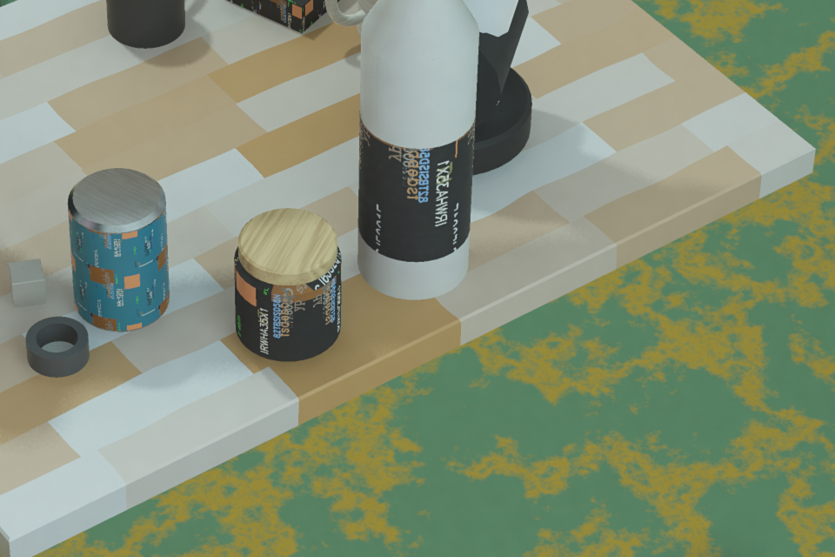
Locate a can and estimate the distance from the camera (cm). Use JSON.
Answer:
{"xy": [119, 249], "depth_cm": 238.4}

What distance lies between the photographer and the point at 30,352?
240.3 cm

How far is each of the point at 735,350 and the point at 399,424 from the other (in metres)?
0.414

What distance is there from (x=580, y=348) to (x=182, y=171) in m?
1.193

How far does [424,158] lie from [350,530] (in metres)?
1.163

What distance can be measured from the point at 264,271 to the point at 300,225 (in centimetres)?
5.5

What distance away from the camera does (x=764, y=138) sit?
2.637 metres

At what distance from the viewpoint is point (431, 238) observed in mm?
2441

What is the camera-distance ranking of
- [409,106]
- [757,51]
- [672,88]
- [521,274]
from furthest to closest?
[757,51] → [672,88] → [521,274] → [409,106]

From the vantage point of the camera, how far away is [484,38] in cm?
251.6

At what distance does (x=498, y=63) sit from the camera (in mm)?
2521

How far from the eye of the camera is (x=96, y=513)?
2328 millimetres

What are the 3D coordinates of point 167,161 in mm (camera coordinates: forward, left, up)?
(2597, 205, 96)

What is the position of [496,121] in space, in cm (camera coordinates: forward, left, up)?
(259.0, -6.4, 12.8)

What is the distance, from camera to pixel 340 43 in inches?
106.93

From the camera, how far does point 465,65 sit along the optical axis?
2.343 metres

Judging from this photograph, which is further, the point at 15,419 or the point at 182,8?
the point at 182,8

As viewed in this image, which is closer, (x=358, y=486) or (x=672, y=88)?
(x=672, y=88)
